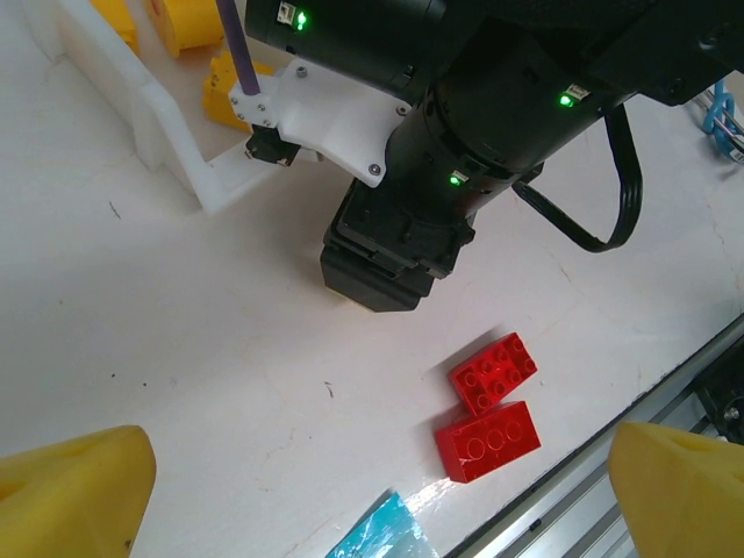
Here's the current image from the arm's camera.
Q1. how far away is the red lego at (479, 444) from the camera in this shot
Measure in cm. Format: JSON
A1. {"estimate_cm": 28.6}

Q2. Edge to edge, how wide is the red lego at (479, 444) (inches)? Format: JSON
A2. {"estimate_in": 1.3}

